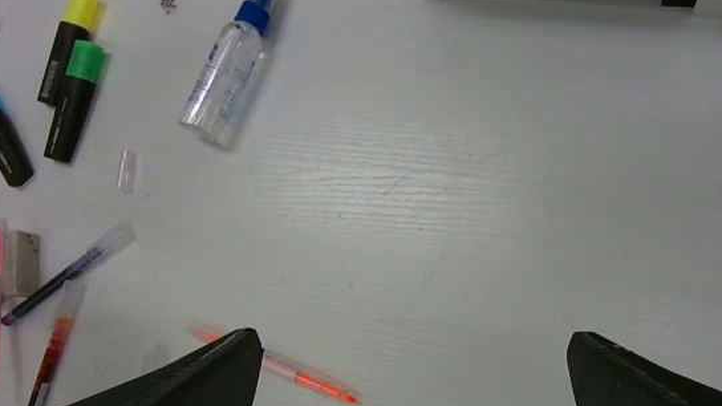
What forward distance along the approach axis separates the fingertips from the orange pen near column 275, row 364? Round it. 11 cm
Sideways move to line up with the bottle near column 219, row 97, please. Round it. 14 cm to the left
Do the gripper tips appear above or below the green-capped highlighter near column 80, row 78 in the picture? below
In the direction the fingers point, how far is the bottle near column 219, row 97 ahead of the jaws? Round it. 27 cm
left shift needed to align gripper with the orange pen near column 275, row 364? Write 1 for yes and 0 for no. 1
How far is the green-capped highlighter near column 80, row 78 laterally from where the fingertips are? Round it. 28 cm to the left
